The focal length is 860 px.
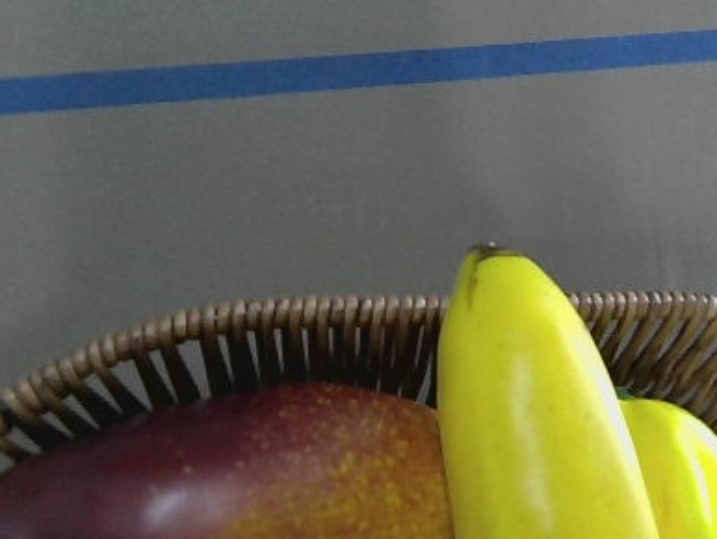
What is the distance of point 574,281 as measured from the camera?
0.256 meters

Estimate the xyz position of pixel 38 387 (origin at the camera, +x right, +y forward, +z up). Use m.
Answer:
(-0.070, 0.195, -0.026)

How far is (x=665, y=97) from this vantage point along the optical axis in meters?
0.263

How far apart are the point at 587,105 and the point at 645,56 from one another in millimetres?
27

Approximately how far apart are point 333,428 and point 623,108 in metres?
0.144

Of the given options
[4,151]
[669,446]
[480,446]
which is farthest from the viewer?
[4,151]

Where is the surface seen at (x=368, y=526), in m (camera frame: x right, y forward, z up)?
(0.002, 0.175, -0.052)

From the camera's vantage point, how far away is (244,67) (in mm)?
249

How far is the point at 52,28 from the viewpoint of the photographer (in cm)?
24.3

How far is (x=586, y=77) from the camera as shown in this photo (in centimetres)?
26.0

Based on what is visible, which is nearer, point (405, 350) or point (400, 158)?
point (405, 350)

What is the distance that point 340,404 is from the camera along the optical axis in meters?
0.189

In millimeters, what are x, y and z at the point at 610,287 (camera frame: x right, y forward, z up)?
(77, 257, -5)

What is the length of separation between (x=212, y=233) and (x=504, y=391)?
108 mm

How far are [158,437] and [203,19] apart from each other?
0.411 ft

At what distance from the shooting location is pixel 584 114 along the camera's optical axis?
0.260 metres

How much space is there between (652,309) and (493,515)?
7.9 cm

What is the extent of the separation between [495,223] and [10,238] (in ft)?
0.444

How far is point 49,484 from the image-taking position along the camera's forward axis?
0.179 m

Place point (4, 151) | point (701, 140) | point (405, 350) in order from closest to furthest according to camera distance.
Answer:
point (405, 350) → point (4, 151) → point (701, 140)

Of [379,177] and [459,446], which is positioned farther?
[379,177]

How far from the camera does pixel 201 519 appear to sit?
6.74 inches

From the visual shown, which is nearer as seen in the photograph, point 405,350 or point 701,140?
point 405,350
